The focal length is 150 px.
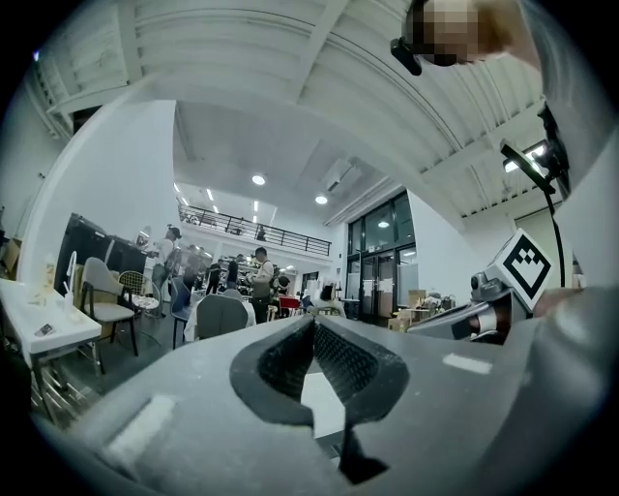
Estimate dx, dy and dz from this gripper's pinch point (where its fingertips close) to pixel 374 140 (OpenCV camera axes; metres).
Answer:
(0.641, -1.103, 1.151)

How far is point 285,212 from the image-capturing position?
7.533 meters

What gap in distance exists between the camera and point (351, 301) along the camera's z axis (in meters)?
5.668

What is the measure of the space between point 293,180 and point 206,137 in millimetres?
4063

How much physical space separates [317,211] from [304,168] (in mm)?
2709

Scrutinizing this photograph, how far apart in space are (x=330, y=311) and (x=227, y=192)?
22.401 ft

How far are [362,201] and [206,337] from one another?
20.449ft

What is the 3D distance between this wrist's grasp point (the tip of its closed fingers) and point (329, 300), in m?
6.239

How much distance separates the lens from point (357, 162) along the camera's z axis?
495.0 centimetres

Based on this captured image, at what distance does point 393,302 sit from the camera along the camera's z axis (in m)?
3.972

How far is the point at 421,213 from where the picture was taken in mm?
3461

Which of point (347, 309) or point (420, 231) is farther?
point (347, 309)

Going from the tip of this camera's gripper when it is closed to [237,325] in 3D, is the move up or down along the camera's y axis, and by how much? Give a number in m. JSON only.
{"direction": "down", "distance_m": 0.658}

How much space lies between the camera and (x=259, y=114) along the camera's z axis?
1041mm

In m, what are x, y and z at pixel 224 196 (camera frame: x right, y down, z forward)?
(-4.384, -2.338, 6.550)

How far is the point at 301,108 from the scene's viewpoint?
0.984 meters

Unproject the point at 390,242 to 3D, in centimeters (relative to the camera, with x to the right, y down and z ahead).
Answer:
(273.4, 0.6, 473.5)

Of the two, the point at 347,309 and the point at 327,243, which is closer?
the point at 347,309

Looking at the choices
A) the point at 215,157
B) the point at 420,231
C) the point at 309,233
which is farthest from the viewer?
the point at 309,233

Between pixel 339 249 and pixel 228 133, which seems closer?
pixel 228 133

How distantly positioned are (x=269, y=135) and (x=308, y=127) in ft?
14.312

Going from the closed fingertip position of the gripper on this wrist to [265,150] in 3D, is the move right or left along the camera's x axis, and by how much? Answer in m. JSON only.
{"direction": "left", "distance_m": 1.774}

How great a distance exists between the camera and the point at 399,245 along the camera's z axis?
4259mm

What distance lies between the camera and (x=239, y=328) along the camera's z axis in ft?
3.510

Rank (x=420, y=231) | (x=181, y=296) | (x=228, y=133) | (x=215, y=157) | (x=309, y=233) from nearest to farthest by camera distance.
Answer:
(x=181, y=296)
(x=420, y=231)
(x=228, y=133)
(x=215, y=157)
(x=309, y=233)

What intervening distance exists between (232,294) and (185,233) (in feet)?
16.701

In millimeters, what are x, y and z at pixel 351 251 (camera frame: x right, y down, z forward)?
(1861, 415, 6688)
